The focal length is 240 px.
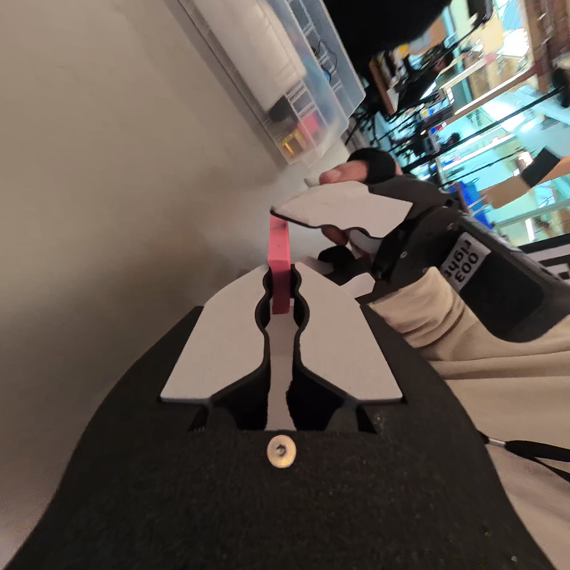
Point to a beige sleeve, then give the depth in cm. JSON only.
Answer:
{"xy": [447, 354], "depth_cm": 41.8}

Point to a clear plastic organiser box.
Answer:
[308,92]

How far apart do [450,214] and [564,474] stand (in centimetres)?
32.4

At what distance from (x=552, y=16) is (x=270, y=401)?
771.8 centimetres

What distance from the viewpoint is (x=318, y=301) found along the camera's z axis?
0.319ft

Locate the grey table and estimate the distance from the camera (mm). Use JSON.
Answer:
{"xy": [108, 185], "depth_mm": 167}

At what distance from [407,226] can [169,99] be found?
0.245 metres

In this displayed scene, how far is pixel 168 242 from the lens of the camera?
0.188 m

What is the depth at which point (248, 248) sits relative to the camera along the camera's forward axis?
253 mm

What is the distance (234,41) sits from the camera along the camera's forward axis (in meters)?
0.286

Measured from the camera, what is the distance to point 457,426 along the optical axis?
0.057 metres

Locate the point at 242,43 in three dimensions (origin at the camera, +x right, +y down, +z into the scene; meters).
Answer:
(-0.051, -0.286, 0.283)

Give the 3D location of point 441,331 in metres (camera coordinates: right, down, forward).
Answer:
(0.265, 0.080, 0.407)

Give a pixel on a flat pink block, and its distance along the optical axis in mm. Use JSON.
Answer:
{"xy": [280, 271], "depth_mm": 120}

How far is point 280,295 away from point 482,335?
424mm

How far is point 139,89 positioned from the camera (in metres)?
0.205

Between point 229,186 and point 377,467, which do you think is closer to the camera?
point 377,467

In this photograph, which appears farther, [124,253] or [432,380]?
[124,253]

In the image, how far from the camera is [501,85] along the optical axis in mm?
4543

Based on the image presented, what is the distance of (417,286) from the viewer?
346 mm
